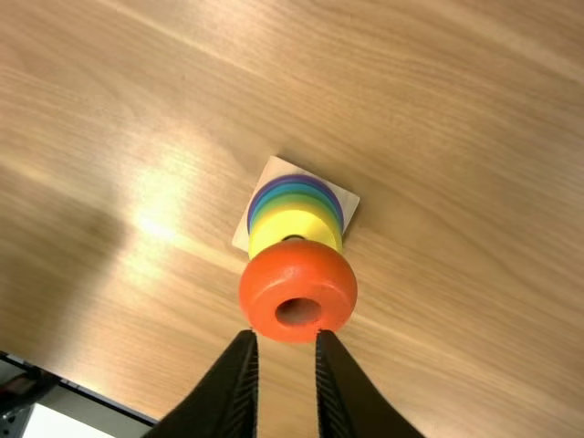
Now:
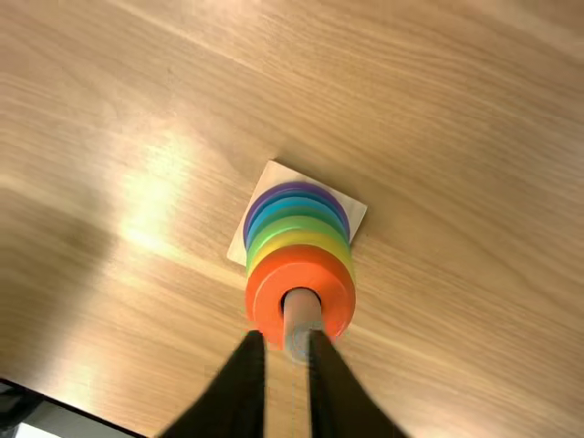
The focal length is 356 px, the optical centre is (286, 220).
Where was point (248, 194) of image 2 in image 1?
[252, 187]
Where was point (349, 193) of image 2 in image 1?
[344, 186]
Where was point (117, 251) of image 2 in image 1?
[132, 240]
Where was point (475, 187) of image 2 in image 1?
[460, 182]
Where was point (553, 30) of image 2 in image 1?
[524, 42]
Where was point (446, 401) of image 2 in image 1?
[437, 385]
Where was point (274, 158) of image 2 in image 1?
[275, 154]
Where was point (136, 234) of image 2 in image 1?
[149, 224]
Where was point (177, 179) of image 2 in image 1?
[188, 173]
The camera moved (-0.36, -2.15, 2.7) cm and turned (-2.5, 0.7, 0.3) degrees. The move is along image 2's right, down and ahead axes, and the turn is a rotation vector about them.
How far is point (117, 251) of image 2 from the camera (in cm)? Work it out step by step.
In image 1: (132, 240)
Lens distortion: small
Corrected for the turn = (132, 240) rotated by (2.5, -0.7, -0.3) degrees = (127, 225)
Disparity in y = 225 - 251 = -26 px
Pixels from centre = 225 - 220 = 5 px
Depth = (focal length × move down - pixels from centre × move ahead) / disparity = (356 × (-2.15) - 5 × 2.7) / (-26) = (-765.4 - 13.5) / (-26) = -778.9 / (-26) = 30.0 cm
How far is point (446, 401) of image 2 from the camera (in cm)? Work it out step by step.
In image 1: (437, 385)
Lens distortion: small
Corrected for the turn = (437, 385) rotated by (2.5, -0.7, -0.3) degrees = (430, 365)
Disparity in y = 365 - 401 = -36 px
Pixels from centre = 365 - 220 = 145 px
Depth = (focal length × move down - pixels from centre × move ahead) / disparity = (356 × (-2.15) - 145 × 2.7) / (-36) = (-765.4 - 391.5) / (-36) = -1156.9 / (-36) = 32.1 cm
